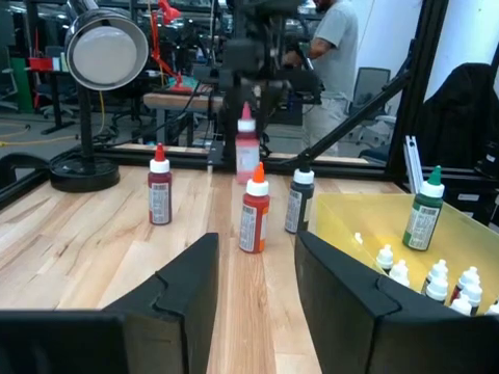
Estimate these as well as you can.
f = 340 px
Splitting the image down the middle, would the left piece hold less or more of the green-capped bottle located at x=428, y=201 than the right piece?
Answer:
Less
After turning this image 90 degrees to the right, is the green-capped bottle located at x=428, y=201 in the bottom or top half?
Answer:
Bottom
If the photo were flipped vertically, which side would the red-capped bottle located at x=160, y=167 be on, right or left?
Answer:
Left
